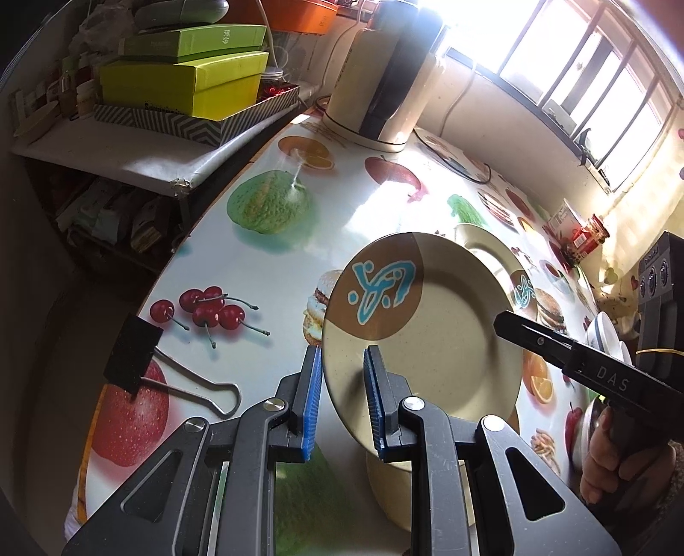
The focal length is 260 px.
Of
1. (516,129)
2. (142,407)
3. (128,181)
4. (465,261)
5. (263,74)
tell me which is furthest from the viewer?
(516,129)

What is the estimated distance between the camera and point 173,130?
0.244m

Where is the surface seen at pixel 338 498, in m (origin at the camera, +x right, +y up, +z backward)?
(-0.001, -0.131, -0.125)

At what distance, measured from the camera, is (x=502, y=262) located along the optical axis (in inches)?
11.32

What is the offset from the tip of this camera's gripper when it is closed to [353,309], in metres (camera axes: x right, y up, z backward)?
(0.007, 0.023, -0.005)

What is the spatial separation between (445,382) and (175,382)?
165mm

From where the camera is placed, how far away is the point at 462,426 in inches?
2.72

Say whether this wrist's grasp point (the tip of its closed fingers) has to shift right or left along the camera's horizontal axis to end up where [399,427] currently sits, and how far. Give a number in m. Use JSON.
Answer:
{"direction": "right", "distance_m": 0.019}

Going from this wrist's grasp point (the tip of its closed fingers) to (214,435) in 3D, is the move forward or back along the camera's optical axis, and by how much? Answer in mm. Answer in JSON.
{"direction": "back", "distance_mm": 65}

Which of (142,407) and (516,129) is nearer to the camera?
(142,407)

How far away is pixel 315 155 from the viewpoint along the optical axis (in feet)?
0.964

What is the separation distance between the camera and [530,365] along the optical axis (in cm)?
22.9

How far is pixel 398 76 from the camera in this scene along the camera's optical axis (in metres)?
0.212

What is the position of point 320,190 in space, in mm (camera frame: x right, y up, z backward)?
(-20, 100, -259)

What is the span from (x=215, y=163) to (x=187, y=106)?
0.091m

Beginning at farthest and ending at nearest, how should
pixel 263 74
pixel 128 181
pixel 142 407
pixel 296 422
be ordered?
pixel 263 74 → pixel 128 181 → pixel 142 407 → pixel 296 422

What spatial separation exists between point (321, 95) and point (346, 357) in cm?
61.1

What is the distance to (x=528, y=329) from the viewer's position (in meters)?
0.132

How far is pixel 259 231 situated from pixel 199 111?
198 millimetres

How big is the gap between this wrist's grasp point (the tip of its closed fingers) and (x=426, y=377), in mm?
53

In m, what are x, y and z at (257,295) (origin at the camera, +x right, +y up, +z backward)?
(-0.059, -0.006, -0.182)

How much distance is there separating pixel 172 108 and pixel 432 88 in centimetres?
35.7

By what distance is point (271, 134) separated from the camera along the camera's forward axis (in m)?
0.348

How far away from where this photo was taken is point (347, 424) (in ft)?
0.355

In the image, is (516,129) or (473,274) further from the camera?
(516,129)

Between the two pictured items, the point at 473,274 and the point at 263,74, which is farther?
the point at 263,74

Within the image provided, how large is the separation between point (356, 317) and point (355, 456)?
0.094m
